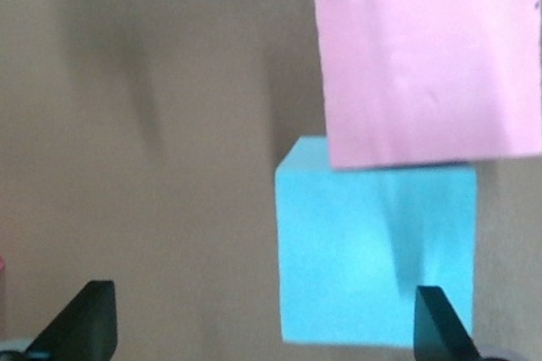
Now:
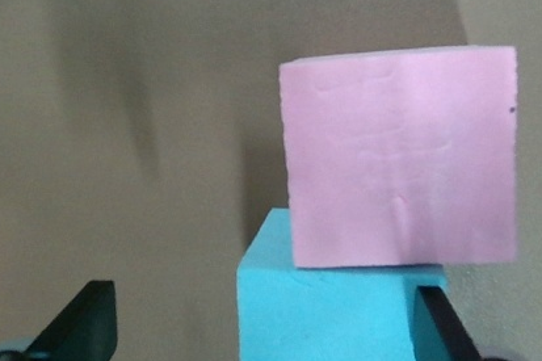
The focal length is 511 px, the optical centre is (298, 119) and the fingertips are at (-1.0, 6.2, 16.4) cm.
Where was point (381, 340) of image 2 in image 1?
[413, 239]
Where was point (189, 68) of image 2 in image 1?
[217, 5]
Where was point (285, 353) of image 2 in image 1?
[323, 253]
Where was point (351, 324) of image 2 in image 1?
[385, 224]
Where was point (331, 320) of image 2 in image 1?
[366, 220]
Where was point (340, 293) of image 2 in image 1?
[374, 193]
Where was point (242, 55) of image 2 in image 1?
out of view
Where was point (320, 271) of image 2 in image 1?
[355, 172]
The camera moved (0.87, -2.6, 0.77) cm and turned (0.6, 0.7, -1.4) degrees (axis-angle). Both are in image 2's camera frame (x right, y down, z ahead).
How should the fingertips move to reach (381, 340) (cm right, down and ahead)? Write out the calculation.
In image 1: (413, 239)
Lens distortion: small
Corrected for the turn = (413, 239) rotated by (-0.6, -0.7, 1.4) degrees = (404, 247)
Disparity in y = 247 - 340 = -93 px
Pixels from centre = 247 - 119 = 128 px
Depth = (focal length · move down - pixels from centre · move ahead) / disparity = (511 · (-2.6) - 128 · 0.77) / (-93) = (-1328.6 - 98.56) / (-93) = -1427.16 / (-93) = 15.3 cm
Right of the camera = (x - centre x) · depth / focal length = (381 - 298) · 15.3 / 511 = 2.5 cm
Down from the camera = (y - centre y) · depth / focal length = (340 - 119) · 15.3 / 511 = 6.6 cm
Offset = (right, down, depth) - fingertips = (2.5, 6.6, 15.3) - (-1.0, 6.2, 16.4) = (3.5, 0.4, -1.1) cm
Between the fingers? maybe
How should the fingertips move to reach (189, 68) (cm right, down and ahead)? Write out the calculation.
In image 1: (217, 5)
Lens distortion: small
Corrected for the turn = (217, 5) rotated by (-0.6, -0.7, 1.4) degrees = (214, 8)
Disparity in y = 8 - 68 = -60 px
Pixels from centre = 8 - 119 = -111 px
Depth = (focal length · move down - pixels from centre · move ahead) / disparity = (511 · (-2.6) - (-111) · 0.77) / (-60) = (-1328.6 - (-85.47)) / (-60) = -1243.13 / (-60) = 20.7 cm
Right of the camera = (x - centre x) · depth / focal length = (189 - 298) · 20.7 / 511 = -4.4 cm
Down from the camera = (y - centre y) · depth / focal length = (68 - 119) · 20.7 / 511 = -2.1 cm
Offset = (right, down, depth) - fingertips = (-4.4, -2.1, 20.7) - (-1.0, 6.2, 16.4) = (-3.4, -8.3, 4.3) cm
Between the fingers? no
